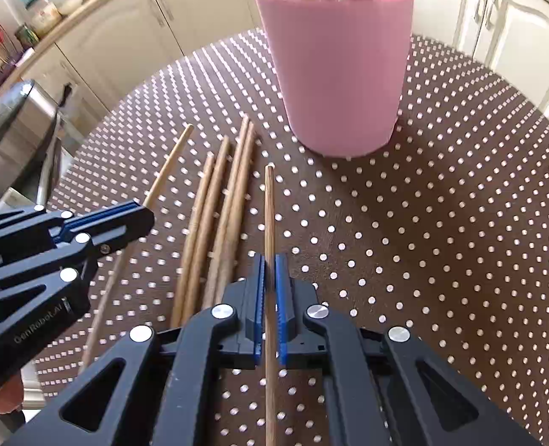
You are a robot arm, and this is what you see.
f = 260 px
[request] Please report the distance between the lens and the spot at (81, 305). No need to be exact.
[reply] 9 cm
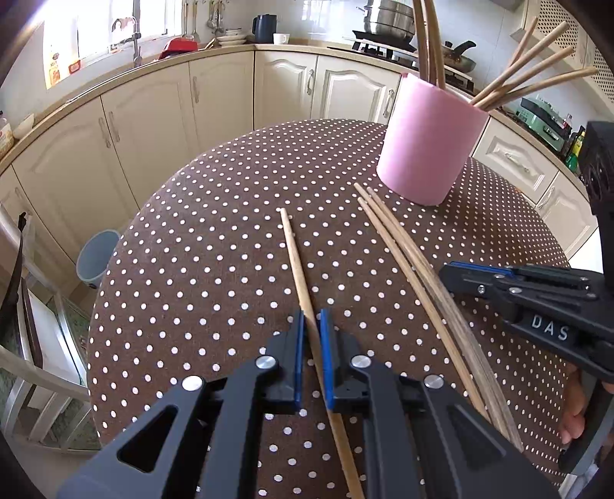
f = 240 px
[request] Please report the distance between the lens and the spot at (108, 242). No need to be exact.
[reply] 70 cm
